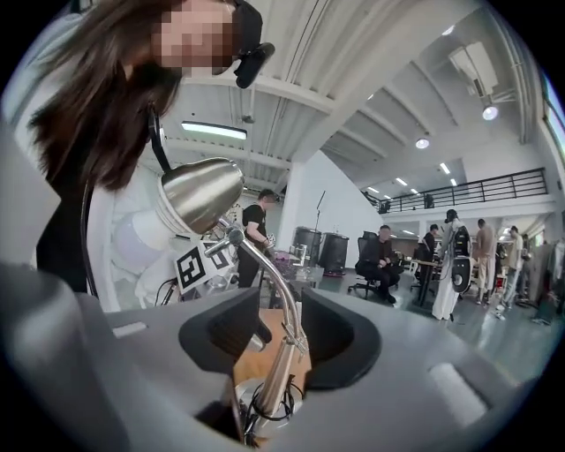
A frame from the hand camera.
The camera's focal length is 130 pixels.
Please compute the straight-line distance between the surface at (312, 250) and the surface at (236, 158).
1) 3.2 m 2) 2.0 m
Answer: 1) 3.2 m
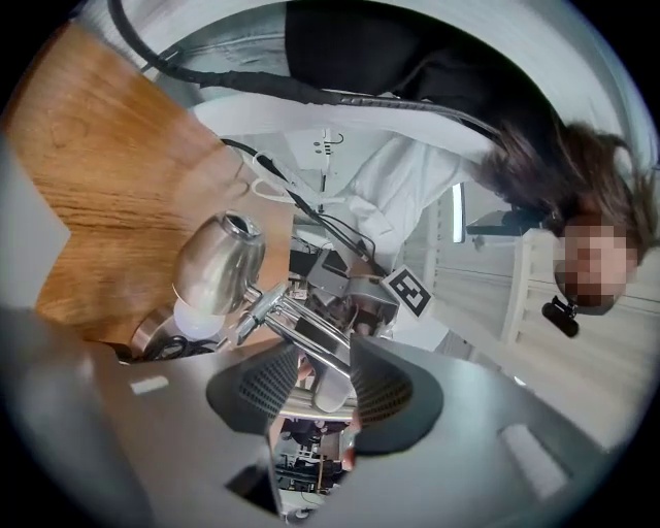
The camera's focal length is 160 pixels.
Please compute the straight-line distance between the surface at (438, 245) and the surface at (409, 250).
1) 2.4 m 2) 7.7 m 3) 4.3 m 4) 1.4 m
Answer: 4) 1.4 m
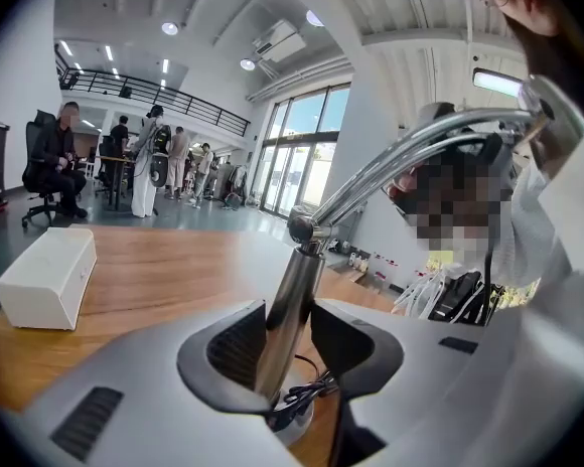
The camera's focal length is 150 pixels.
Please compute the straight-line distance between the surface at (212, 298) and the surface at (221, 126).
1) 20.5 m 2) 4.2 m 3) 7.2 m 4) 12.1 m
Answer: 3) 7.2 m
